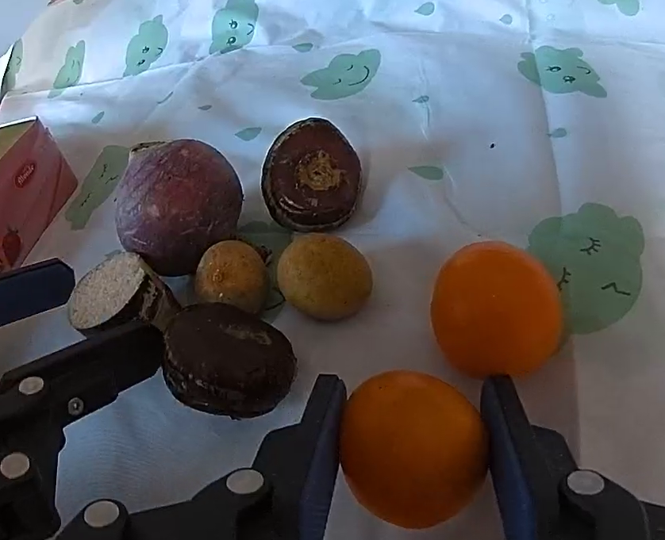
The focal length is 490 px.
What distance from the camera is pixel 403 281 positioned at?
158 mm

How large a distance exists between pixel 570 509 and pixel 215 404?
8.7 centimetres

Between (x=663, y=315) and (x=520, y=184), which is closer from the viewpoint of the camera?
(x=663, y=315)

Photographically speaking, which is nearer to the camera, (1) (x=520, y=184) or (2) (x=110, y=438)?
(2) (x=110, y=438)

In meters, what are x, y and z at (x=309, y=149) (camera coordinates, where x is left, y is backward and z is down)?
(0.009, -0.175, -0.044)

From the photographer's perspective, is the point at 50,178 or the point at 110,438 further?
the point at 50,178

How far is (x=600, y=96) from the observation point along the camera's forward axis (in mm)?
207

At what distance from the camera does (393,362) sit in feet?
0.459

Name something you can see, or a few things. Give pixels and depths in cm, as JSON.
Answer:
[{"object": "orange", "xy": [412, 448], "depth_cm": 9.1}]

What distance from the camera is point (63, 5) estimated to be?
406mm

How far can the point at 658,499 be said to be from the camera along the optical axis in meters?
0.092

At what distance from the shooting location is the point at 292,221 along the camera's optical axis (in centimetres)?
17.7

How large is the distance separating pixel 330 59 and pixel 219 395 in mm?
241

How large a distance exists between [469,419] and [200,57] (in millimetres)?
343

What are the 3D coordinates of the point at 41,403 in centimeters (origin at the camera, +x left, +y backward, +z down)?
(6.9, -9.6, 3.0)

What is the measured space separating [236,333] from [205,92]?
0.211 metres

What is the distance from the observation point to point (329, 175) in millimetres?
177

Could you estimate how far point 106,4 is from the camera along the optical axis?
0.390 metres
